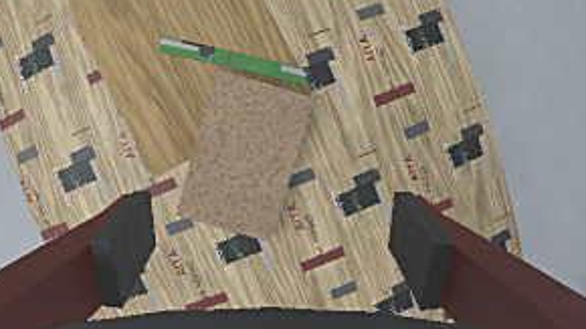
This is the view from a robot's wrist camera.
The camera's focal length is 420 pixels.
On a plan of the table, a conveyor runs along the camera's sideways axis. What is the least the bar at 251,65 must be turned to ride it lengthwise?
14 degrees.
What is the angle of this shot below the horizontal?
82 degrees.
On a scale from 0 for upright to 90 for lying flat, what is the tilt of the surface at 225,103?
90 degrees.
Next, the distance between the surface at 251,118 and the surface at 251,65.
7.5 cm.
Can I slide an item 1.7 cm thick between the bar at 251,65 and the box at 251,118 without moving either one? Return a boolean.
False
